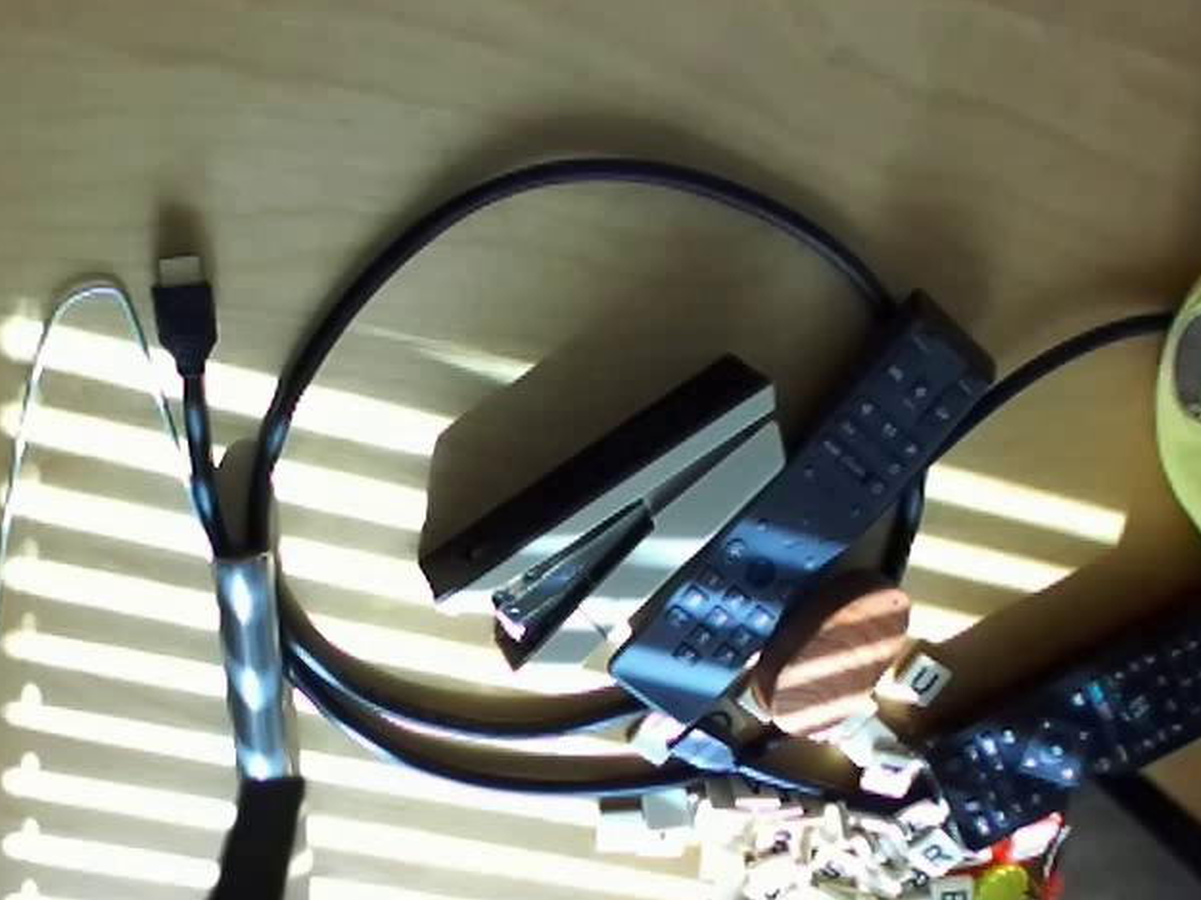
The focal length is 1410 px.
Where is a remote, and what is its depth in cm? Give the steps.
Position in the image: (705, 624)
Endpoints: (643, 699), (961, 332)
Span in the image = √((961 - 643)² + (699 - 332)²) = 486 px
Real span ≈ 17.6 cm
Distance = focal length × real span / span in the image = 1410 × 17.6 / 486 = 51.1 cm
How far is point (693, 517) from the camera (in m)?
0.510
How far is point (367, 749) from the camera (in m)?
0.564
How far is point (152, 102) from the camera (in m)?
0.461
